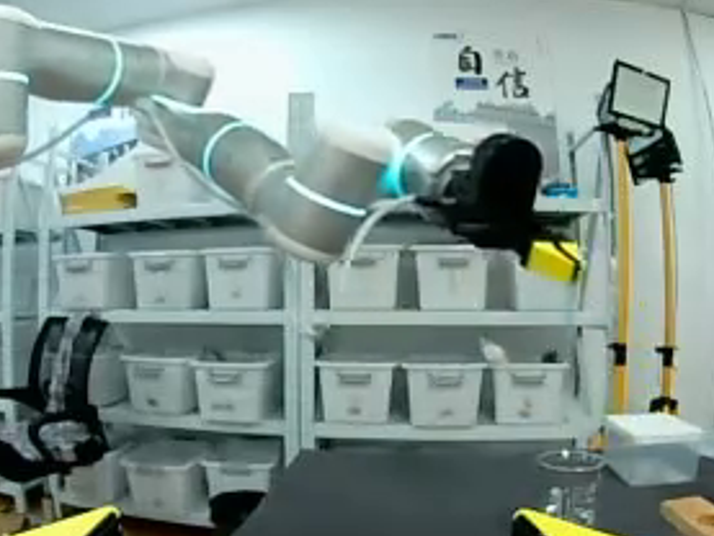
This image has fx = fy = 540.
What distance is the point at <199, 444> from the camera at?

It's about 223.7 cm away.

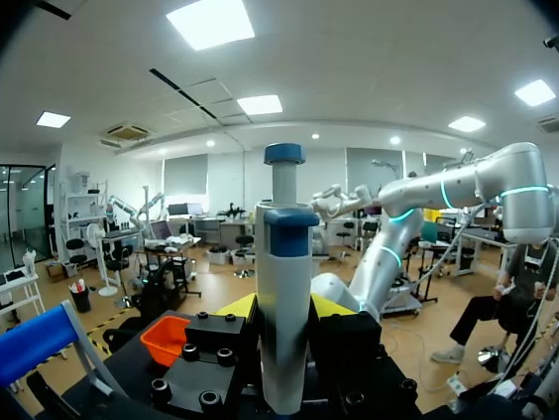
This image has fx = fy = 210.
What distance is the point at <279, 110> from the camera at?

It's about 307.4 cm away.

